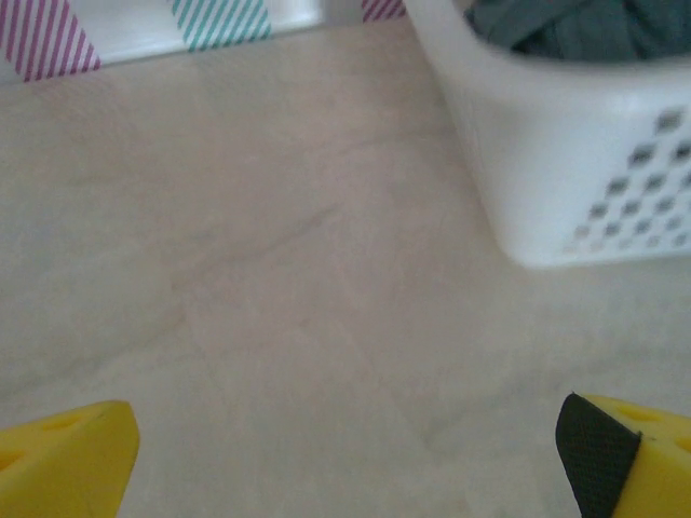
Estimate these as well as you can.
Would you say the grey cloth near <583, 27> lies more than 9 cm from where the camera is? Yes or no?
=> Yes.
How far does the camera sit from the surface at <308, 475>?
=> Approximately 14.5 cm.
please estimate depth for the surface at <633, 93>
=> Approximately 8.6 cm.
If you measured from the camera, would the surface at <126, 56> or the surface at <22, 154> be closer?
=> The surface at <22, 154>.
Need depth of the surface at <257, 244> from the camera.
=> Approximately 22.1 cm.
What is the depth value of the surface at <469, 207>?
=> Approximately 21.5 cm.
